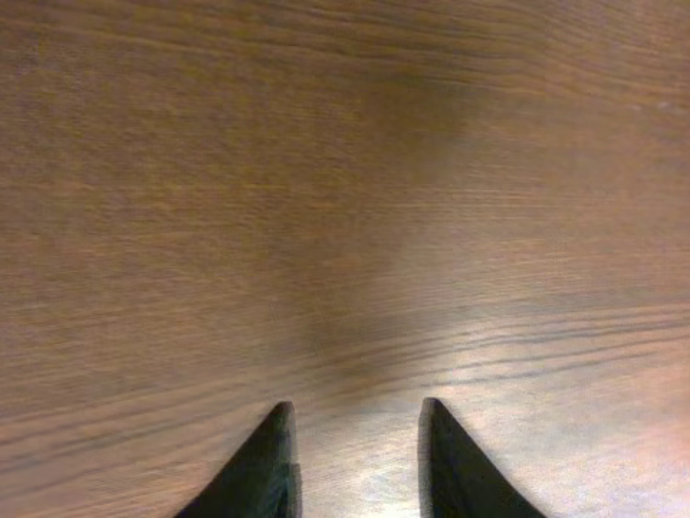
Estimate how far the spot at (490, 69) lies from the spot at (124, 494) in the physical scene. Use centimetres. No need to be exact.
26 cm
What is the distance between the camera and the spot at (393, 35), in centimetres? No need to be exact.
22 cm
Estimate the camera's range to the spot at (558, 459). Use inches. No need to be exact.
12 in
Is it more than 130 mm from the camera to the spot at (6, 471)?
yes
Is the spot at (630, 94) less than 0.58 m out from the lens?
yes
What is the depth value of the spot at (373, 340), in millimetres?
231 mm
